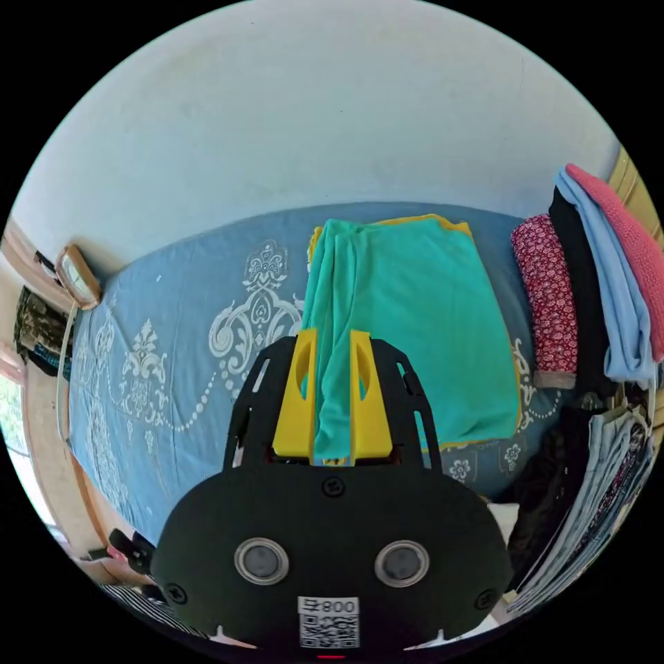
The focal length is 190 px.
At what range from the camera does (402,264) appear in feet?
0.94

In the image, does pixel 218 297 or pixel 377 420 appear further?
pixel 218 297

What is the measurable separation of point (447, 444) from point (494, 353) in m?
0.15

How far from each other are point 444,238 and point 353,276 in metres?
0.19

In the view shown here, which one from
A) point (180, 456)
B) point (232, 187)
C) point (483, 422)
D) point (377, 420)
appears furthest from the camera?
point (232, 187)

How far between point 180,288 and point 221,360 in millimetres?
248

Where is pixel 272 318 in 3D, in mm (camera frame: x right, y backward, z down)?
(-108, -329, -35)

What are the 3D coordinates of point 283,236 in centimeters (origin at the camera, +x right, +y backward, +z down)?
(-11.3, -38.6, -22.6)

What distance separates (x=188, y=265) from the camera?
40.1cm

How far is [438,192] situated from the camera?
35.4 centimetres

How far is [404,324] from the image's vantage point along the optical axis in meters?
0.26

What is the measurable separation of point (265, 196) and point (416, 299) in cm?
42.2

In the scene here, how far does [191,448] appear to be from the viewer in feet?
0.89

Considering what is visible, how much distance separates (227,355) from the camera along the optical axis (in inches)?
12.51

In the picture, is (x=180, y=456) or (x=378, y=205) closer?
(x=180, y=456)

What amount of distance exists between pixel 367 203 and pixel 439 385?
1.404 feet

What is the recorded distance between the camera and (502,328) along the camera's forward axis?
9.28 inches

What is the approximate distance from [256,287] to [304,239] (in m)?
0.14

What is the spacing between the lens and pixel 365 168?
12.59 inches

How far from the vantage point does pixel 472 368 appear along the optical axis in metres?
0.22

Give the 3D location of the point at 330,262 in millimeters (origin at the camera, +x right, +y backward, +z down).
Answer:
(-6, -291, -119)

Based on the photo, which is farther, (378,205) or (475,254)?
(378,205)

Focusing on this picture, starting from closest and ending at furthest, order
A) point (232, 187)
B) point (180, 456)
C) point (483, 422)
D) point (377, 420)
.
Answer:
point (377, 420), point (483, 422), point (180, 456), point (232, 187)
